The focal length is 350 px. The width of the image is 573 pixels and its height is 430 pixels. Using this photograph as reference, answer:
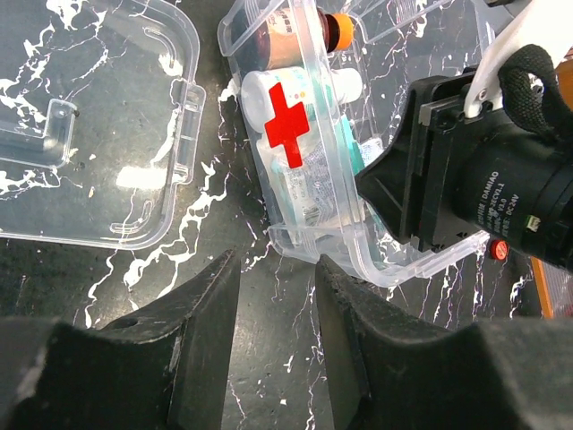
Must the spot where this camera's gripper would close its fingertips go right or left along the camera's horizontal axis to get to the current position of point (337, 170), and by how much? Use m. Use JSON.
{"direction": "right", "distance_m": 0.035}

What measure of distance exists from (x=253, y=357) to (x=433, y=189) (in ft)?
0.678

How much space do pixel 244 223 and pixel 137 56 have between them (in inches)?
5.81

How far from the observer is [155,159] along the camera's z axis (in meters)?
0.258

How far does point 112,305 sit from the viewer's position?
246mm

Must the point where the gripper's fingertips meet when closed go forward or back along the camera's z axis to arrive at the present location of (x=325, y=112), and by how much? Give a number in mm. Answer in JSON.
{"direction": "forward", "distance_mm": 46}

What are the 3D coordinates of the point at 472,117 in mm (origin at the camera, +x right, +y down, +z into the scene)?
(91, -47, 165)

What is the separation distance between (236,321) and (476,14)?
29.7 cm

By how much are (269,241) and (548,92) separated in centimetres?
21.3

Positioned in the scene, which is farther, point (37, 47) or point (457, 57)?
point (457, 57)

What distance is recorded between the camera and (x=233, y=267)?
0.130 meters

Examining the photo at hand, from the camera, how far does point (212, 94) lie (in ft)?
0.912

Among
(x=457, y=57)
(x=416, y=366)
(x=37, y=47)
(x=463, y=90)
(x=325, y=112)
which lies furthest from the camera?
(x=457, y=57)

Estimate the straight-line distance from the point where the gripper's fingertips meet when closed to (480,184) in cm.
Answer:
10.7

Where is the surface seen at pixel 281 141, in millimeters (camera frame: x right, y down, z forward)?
(1, -54, 250)

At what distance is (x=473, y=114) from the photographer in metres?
0.164

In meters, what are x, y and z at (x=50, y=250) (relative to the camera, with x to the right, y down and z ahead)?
(-0.151, 0.022, 0.228)

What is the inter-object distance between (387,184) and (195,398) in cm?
18.5

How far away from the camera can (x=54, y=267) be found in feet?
0.751

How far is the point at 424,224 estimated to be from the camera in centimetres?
19.7

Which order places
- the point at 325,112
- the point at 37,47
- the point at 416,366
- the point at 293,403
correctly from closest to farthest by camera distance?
the point at 416,366 → the point at 325,112 → the point at 37,47 → the point at 293,403

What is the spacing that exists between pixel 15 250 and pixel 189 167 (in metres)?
0.125

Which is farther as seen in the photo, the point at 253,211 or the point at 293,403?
the point at 293,403

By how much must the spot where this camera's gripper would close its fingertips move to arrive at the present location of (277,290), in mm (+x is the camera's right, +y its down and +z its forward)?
(0, 46, 160)

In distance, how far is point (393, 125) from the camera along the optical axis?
1.224ft

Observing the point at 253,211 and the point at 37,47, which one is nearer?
the point at 37,47

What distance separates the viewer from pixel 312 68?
189 millimetres
